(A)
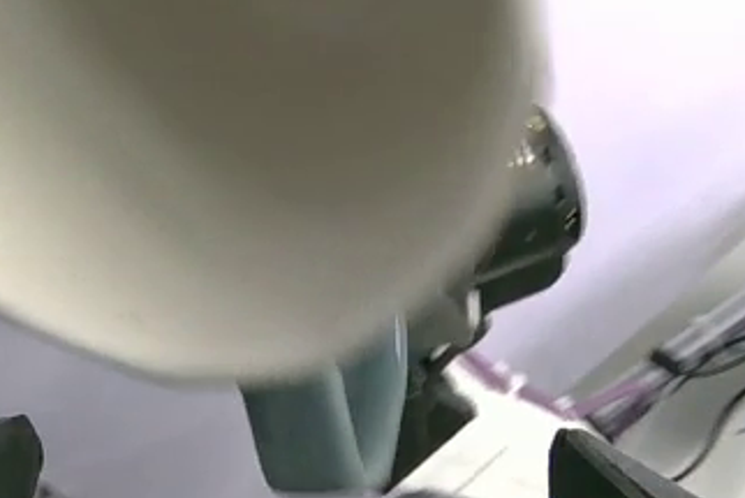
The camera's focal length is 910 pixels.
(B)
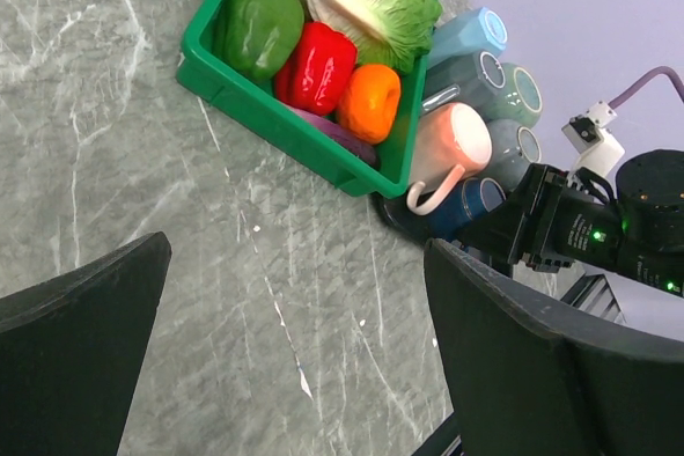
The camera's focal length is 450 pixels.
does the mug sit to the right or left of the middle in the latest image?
right
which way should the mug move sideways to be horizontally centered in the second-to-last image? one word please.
right
